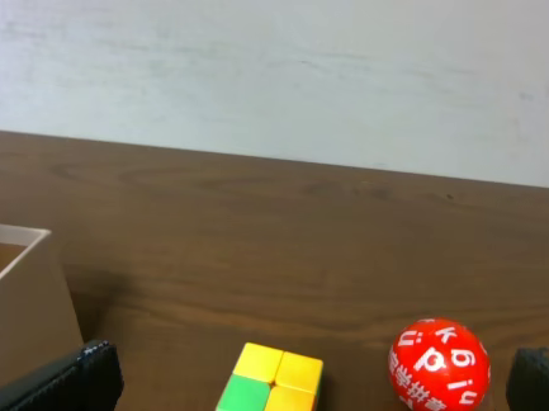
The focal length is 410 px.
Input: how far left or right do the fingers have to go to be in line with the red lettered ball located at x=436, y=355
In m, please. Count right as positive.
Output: +0.08
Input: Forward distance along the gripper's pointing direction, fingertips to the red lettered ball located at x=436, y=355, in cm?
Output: 12
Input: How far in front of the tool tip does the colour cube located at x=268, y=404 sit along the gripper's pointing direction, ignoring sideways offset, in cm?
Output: 9
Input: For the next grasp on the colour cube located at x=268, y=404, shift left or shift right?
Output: left
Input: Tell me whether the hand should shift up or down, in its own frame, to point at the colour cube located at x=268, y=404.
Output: down
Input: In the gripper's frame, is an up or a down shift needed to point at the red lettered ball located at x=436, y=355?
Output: down
